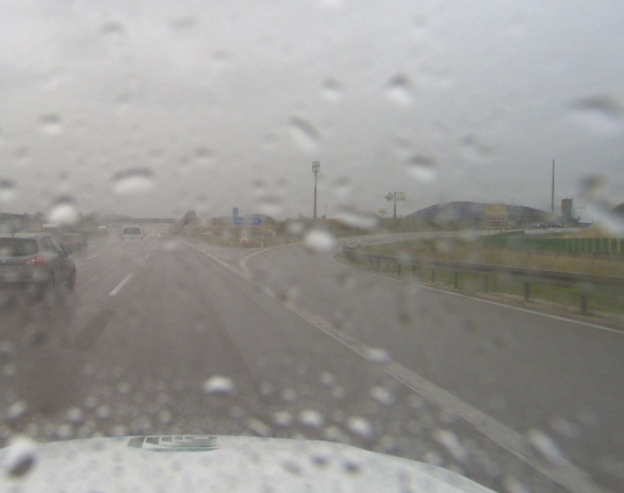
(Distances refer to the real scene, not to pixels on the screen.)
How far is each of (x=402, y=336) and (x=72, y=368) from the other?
4596 mm

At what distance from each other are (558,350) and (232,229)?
51612 mm

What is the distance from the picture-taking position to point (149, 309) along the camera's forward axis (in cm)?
1027

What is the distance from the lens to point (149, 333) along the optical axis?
7.80m

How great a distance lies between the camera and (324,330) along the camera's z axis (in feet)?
28.4

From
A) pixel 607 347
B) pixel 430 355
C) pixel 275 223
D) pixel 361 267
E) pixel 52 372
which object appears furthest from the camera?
pixel 275 223

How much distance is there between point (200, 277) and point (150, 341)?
1767 inches

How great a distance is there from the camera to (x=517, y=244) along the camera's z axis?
38283 mm

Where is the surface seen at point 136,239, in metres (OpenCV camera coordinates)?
(-14.02, -0.53, 41.35)

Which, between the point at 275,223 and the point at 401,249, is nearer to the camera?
the point at 401,249

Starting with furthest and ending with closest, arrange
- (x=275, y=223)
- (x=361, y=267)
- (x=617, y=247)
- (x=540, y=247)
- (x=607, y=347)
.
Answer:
(x=275, y=223) > (x=540, y=247) > (x=361, y=267) > (x=617, y=247) > (x=607, y=347)

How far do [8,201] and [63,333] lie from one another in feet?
10.3

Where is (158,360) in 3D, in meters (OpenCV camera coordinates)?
(-1.81, 1.31, 6.16)

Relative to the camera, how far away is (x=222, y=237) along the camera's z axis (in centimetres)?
5172

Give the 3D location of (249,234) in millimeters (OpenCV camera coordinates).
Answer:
(-6309, -1120, 52038)

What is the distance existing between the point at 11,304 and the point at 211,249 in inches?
1943

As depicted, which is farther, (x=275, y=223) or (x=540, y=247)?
(x=275, y=223)

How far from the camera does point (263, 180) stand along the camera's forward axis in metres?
58.3

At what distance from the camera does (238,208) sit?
58377 mm

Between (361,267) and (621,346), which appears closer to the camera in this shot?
(621,346)

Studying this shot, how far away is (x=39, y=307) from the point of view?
9.37 meters

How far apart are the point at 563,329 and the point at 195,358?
6048 mm

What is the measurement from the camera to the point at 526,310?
1200cm
